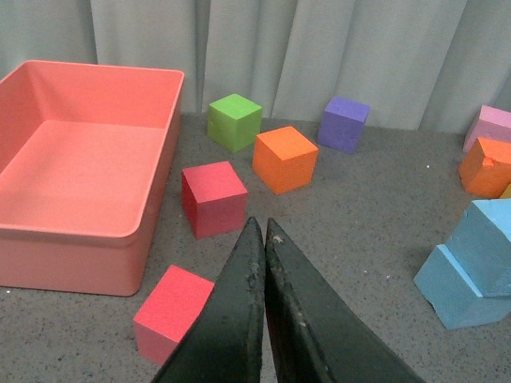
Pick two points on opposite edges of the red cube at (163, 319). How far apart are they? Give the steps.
Real size: about 8.1 cm
Opposite edges: (140, 353), (195, 274)
Size in pixels = sqrt((195 - 140)^2 + (353 - 274)^2) = 96 px
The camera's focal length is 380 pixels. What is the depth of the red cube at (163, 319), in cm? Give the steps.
Distance = focal length * real size / size in pixels = 380 * 8.1 / 96 = 32.1 cm
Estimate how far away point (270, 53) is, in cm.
64.1
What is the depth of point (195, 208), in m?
0.412
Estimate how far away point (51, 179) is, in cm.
51.1
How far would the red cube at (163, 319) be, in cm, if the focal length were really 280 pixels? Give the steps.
Distance = focal length * real size / size in pixels = 280 * 8.1 / 96 = 23.6 cm
